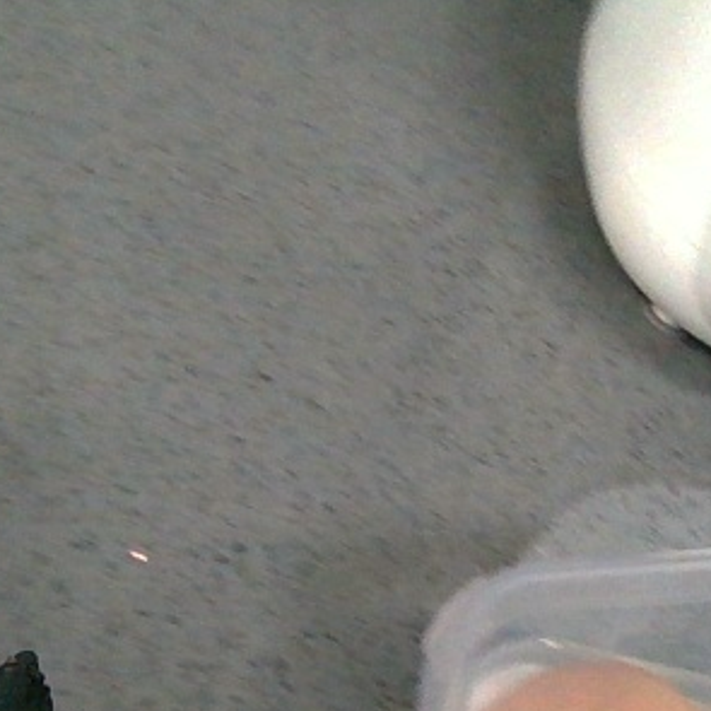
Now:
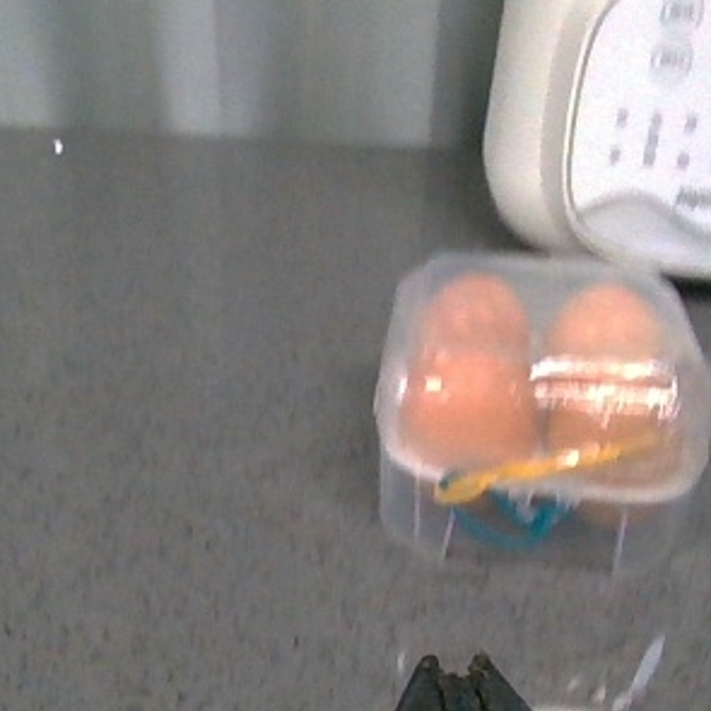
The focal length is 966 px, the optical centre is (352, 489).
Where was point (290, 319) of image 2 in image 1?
[239, 428]
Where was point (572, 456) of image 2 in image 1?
out of view
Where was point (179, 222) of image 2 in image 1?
[65, 103]
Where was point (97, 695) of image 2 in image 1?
out of view
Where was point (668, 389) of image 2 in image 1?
out of view
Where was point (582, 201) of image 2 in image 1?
out of view
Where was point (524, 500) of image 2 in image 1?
out of view
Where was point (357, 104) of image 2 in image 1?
out of view
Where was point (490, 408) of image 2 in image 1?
out of view
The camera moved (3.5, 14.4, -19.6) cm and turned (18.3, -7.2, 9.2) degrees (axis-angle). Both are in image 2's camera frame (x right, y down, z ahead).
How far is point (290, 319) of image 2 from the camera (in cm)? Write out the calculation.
Match in image 1: (239, 428)
Lens distortion: small
Corrected for the turn = (239, 428) rotated by (-18.3, 7.2, -9.2) degrees = (377, 750)
Shift in y = 750 - 319 = 431 px
Pixels from centre = 750 - 489 = 261 px
Depth = (focal length * move down - pixels from centre * move ahead) / shift = (966 * 14.4 - 261 * (-19.6)) / 431 = (13910.4 - (-5115.6)) / 431 = 19026 / 431 = 44.1 cm
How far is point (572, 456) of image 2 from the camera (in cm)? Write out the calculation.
Match in image 1: out of view, so can't triangulate
Depth ≈ 28.1 cm
